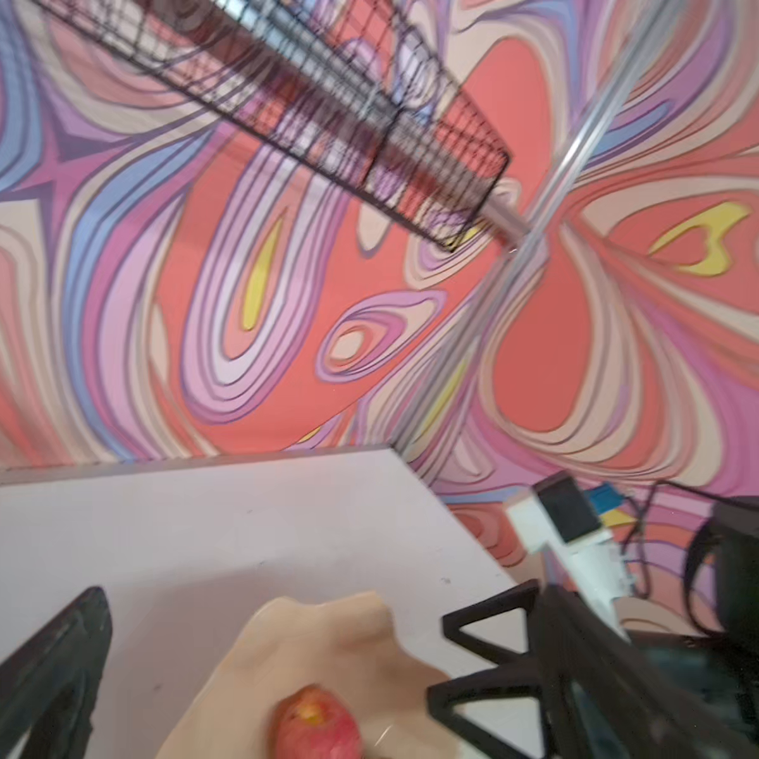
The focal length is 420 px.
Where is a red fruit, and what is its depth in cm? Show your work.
Location: (312, 720)
Edges: (274, 721), (355, 721)
Span in pixels = 355 - 274 = 81 px
True span ≈ 5.5 cm
Distance from the camera = focal length · true span / span in pixels = 420 · 5.5 / 81 = 28.5 cm
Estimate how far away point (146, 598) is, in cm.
38.7
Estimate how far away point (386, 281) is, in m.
0.655
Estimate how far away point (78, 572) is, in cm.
37.7
